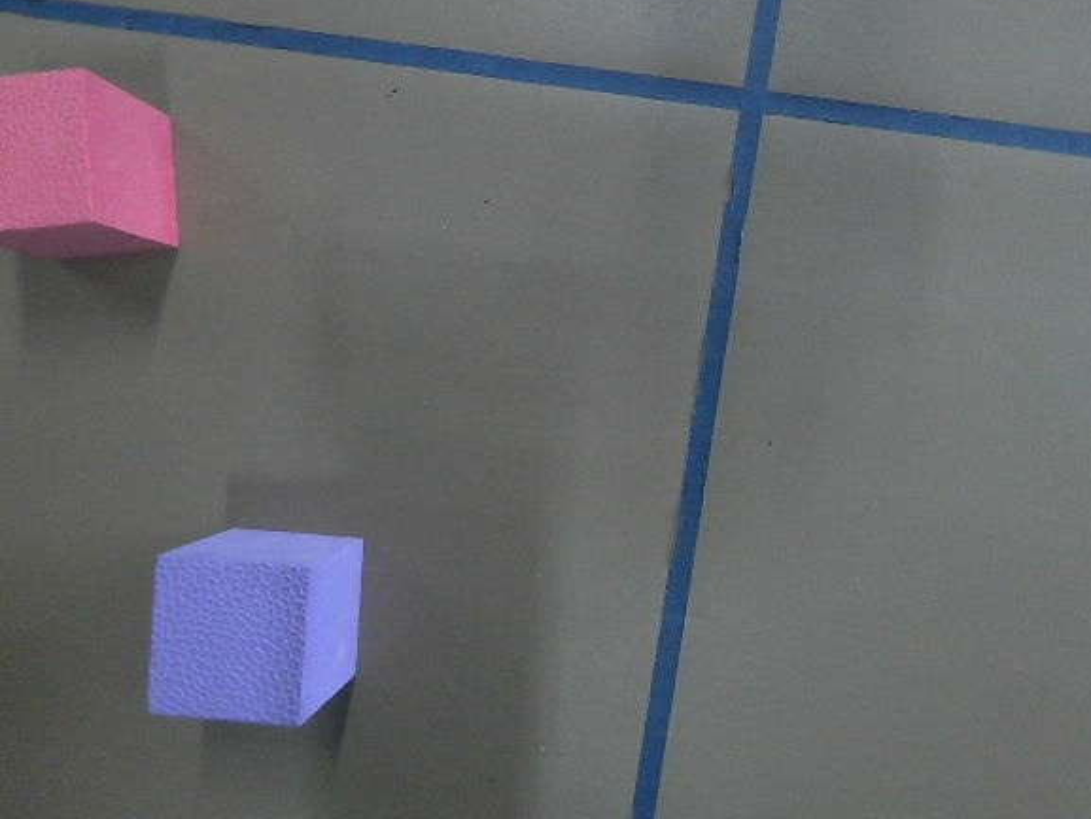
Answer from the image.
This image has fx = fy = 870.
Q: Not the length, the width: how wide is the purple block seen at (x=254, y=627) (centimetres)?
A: around 8.3 centimetres
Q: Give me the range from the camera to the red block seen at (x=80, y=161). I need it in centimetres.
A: around 34.0 centimetres
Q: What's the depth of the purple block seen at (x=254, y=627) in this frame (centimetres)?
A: around 32.9 centimetres
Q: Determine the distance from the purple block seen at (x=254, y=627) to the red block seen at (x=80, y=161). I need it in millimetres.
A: around 192 millimetres
